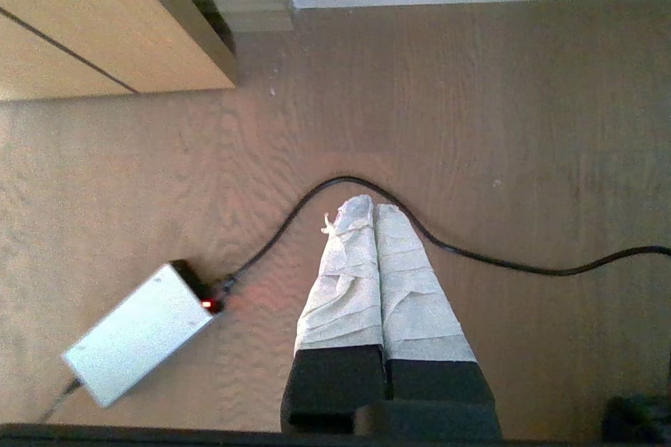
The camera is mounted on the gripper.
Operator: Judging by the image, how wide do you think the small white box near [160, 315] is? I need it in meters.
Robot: ~0.099 m
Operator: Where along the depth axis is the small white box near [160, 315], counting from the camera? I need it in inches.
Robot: ~22.1 in
